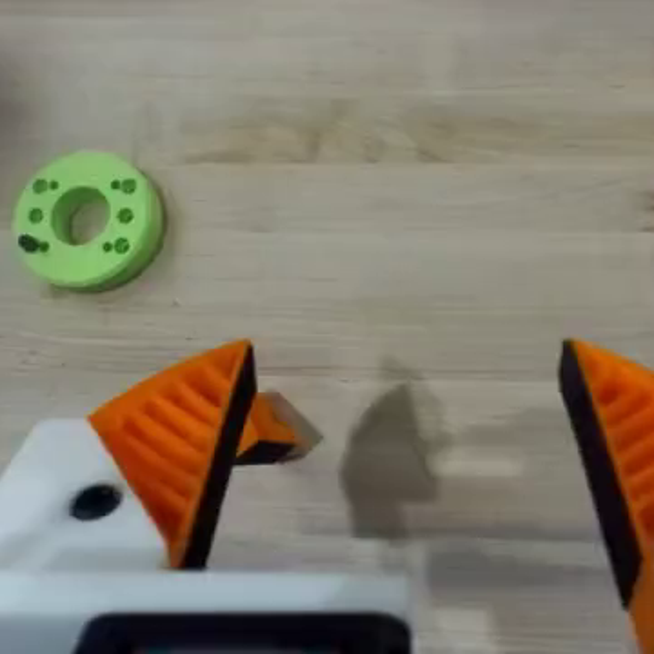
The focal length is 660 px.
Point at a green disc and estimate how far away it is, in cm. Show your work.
Position in the image: (88, 178)
Edges: (13, 220), (162, 220)
Apparent size = 162 - 13 = 149 px
Actual size: about 9.1 cm
Distance = focal length * actual size / apparent size = 660 * 9.1 / 149 = 40.3 cm
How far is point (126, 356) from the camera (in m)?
0.409
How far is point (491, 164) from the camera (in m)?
0.416
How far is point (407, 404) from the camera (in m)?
0.390
